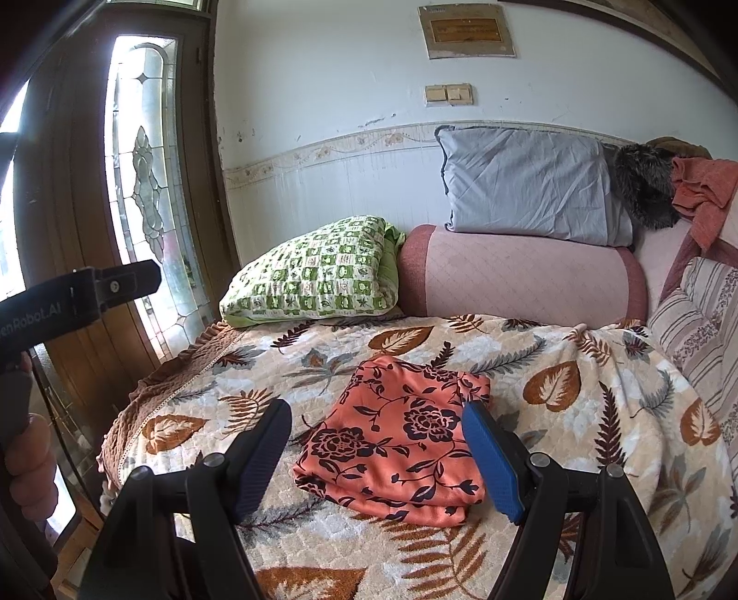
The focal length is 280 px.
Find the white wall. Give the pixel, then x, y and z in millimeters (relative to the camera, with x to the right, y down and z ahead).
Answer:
(323,114), at (-207, -852, 902)

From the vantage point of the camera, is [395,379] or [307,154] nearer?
[395,379]

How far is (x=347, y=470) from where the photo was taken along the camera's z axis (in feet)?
0.984

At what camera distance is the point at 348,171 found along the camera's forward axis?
98.7 cm

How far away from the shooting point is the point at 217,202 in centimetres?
108.9

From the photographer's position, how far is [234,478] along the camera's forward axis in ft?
0.233

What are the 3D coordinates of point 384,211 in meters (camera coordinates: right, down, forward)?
(0.040, -0.431, 1.012)

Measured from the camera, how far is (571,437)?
1.132ft

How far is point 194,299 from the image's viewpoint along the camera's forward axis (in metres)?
1.058

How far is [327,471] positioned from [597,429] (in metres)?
0.429

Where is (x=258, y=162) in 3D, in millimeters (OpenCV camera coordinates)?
(-538, -757, 1080)

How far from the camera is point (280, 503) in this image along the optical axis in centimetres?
30.6

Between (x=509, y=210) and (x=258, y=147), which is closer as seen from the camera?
(x=509, y=210)

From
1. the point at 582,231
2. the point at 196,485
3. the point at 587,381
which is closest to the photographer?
the point at 196,485

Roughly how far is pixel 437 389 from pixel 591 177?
819mm

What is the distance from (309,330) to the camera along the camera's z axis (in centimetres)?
73.5

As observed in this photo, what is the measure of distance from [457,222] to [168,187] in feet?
3.704

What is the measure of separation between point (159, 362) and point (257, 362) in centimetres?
63.4

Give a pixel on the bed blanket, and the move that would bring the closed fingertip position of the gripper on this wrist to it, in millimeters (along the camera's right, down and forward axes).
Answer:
(577, 391), offset (384, 90, 297)
